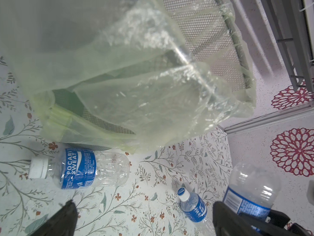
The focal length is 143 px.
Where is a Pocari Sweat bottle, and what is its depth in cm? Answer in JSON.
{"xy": [84, 168], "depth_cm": 23.1}
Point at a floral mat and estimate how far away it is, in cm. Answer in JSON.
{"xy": [153, 169], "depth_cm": 40.1}
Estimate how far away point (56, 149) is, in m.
0.268
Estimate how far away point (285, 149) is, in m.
0.668
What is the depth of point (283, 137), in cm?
68.7
